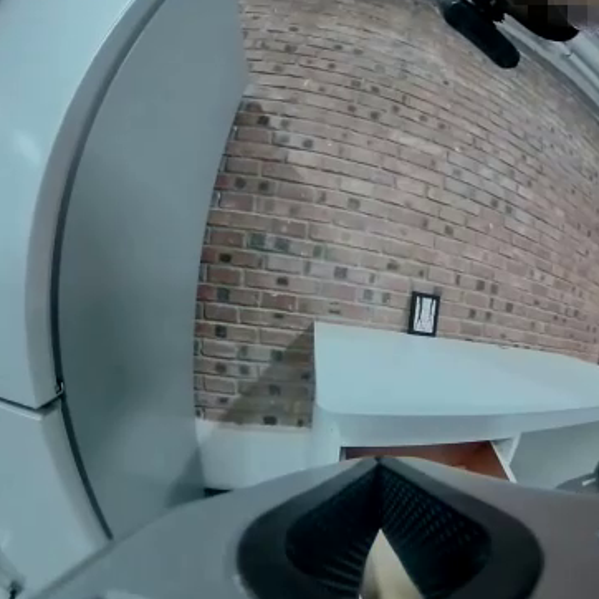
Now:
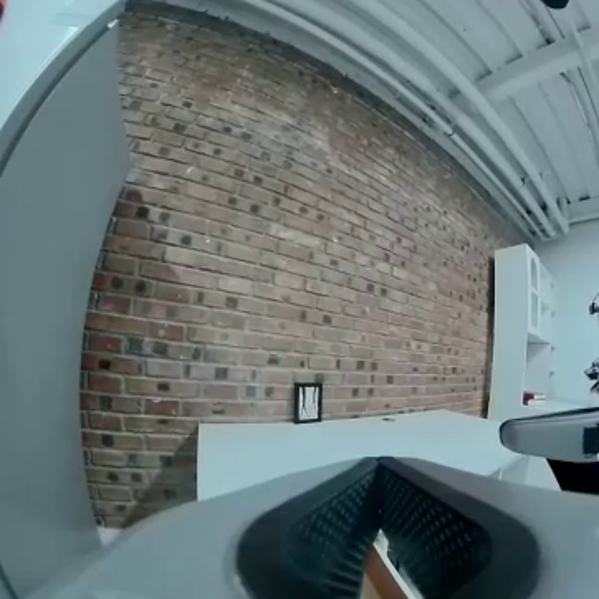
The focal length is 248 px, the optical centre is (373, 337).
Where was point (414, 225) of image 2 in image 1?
[539, 145]
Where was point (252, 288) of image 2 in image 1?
[374, 191]
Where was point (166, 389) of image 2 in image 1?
[284, 284]
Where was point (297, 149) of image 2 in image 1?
[410, 62]
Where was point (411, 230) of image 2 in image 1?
[536, 149]
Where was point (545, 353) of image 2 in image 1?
out of view
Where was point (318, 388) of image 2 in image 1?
[436, 301]
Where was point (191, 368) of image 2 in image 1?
[311, 265]
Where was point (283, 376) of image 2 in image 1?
[402, 283]
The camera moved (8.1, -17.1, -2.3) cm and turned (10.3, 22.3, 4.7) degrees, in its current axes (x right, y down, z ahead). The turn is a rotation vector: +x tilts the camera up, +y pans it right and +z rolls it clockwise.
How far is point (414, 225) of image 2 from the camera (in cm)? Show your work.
Same point in image 1: (539, 145)
Lens distortion: too large to triangulate
Depth by eye ~ 131.7 cm
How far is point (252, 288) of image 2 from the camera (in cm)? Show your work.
Same point in image 1: (374, 191)
Lens distortion: too large to triangulate
Depth by eye ~ 80.6 cm
